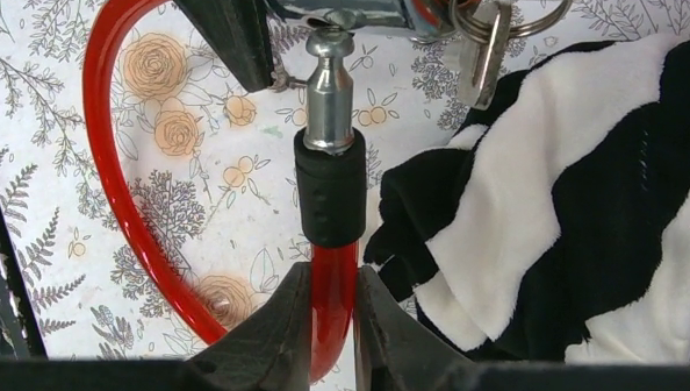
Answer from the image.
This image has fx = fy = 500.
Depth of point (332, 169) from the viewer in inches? 4.2 inches
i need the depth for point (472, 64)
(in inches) 3.3 inches
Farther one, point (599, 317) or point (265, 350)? Point (599, 317)
